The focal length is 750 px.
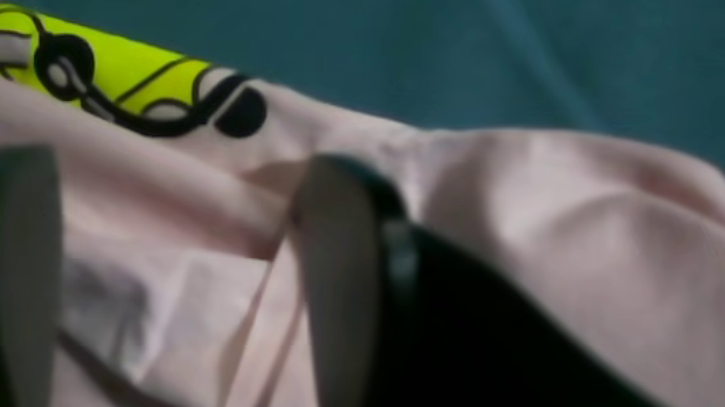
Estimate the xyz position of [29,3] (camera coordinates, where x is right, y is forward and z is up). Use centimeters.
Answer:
(-12.0, 25.4, 7.3)

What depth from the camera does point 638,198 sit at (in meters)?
0.163

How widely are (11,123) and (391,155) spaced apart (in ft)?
0.389

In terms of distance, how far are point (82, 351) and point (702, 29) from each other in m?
0.183

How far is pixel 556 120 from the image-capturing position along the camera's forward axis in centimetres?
21.2

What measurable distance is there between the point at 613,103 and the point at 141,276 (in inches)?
5.05

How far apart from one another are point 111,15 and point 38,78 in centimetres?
3.5

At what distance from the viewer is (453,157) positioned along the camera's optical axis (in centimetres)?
18.2

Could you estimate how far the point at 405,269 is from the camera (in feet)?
0.278

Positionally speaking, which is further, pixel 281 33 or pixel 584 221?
pixel 281 33

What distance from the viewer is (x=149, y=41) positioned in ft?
0.788

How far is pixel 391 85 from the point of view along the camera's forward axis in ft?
0.729

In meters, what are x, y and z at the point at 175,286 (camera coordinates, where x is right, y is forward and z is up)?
(-0.049, 0.191, -0.022)

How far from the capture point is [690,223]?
0.510ft

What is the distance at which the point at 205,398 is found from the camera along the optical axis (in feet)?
0.592

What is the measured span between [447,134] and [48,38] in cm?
13.6

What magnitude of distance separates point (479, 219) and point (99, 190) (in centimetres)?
10.7

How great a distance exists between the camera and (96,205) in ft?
0.685

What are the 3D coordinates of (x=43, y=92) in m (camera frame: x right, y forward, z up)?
(-0.103, 0.228, 0.037)
